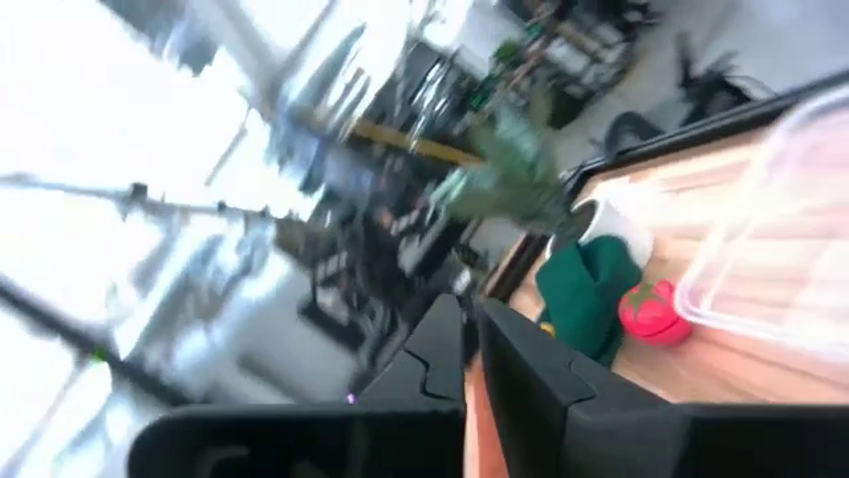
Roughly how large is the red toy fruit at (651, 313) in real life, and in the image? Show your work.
True span ≈ 5.2 cm
Opposite edges: (639, 285), (665, 346)
Span in the image = √((665 - 639)² + (346 - 285)²) = 66 px
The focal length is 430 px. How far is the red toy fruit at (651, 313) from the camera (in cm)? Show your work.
Distance = focal length × true span / span in the image = 430 × 5.2 / 66 = 33.9 cm
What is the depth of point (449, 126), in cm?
432.8
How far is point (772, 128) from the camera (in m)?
0.42
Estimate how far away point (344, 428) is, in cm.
3.6
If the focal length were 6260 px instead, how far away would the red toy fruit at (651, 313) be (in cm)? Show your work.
Distance = focal length × true span / span in the image = 6260 × 5.2 / 66 = 493.2 cm
